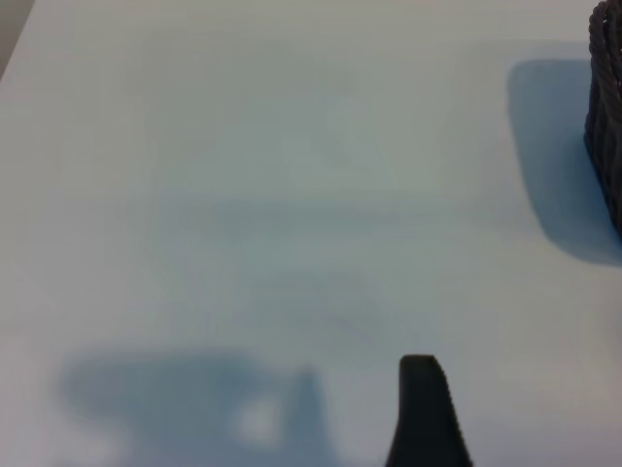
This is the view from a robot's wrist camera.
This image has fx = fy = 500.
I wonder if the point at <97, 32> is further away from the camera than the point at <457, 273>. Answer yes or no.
yes

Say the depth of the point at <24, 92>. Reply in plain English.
Along the camera's viewing axis, the point at <24, 92> is 36.2 cm out.

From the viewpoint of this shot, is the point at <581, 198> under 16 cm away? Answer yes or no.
no

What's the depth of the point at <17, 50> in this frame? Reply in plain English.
The estimated depth of the point at <17, 50> from the camera is 38.6 cm.

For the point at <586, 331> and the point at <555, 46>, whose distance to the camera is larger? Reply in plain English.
Between the point at <586, 331> and the point at <555, 46>, the greater distance from the camera belongs to the point at <555, 46>.

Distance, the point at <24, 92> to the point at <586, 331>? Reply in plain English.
The point at <24, 92> and the point at <586, 331> sit about 39.8 cm from each other.

